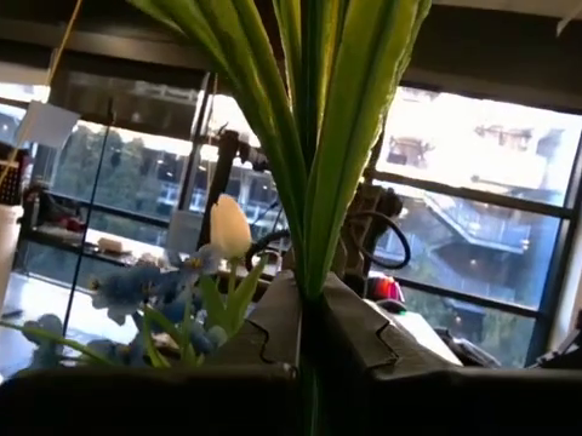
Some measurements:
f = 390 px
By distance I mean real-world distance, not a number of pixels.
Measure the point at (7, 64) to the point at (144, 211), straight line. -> ~1.934 m
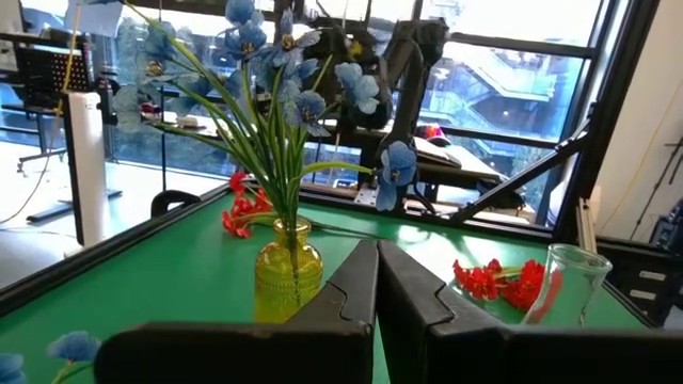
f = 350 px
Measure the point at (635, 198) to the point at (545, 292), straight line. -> ~3.197 m
